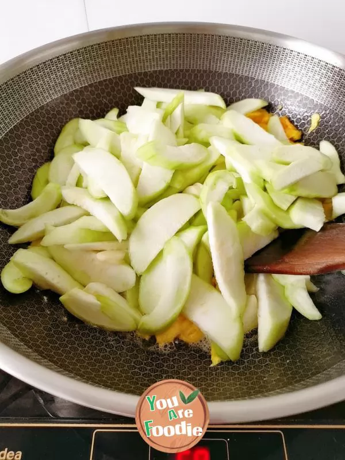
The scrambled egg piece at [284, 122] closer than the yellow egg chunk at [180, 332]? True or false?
false
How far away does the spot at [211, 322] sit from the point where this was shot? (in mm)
approx. 462 mm
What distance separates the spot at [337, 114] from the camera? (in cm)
approx. 56.0 cm
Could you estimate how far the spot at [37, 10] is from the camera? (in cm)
approx. 63.5 cm
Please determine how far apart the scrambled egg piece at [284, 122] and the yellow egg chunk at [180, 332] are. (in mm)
approx. 232 mm
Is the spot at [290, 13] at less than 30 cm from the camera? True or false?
false
